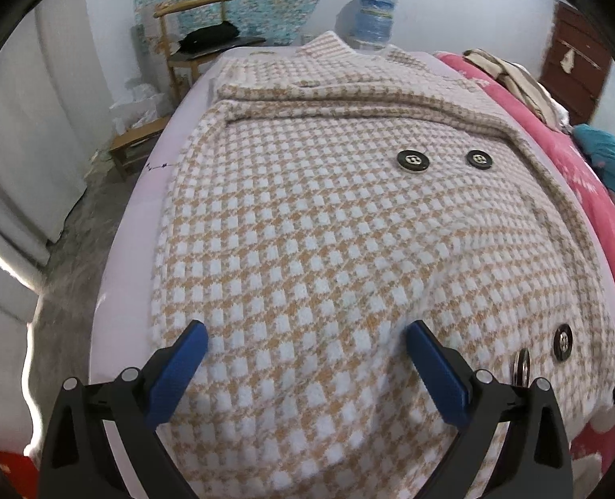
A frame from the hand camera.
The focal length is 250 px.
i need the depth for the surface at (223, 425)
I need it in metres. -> 0.083
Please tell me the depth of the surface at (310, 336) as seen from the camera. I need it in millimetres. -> 103
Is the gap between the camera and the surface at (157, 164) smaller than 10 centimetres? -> no
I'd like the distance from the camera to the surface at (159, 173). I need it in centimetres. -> 17.5
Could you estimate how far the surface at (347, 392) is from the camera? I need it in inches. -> 3.5
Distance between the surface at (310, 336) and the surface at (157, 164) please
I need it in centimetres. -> 19.3
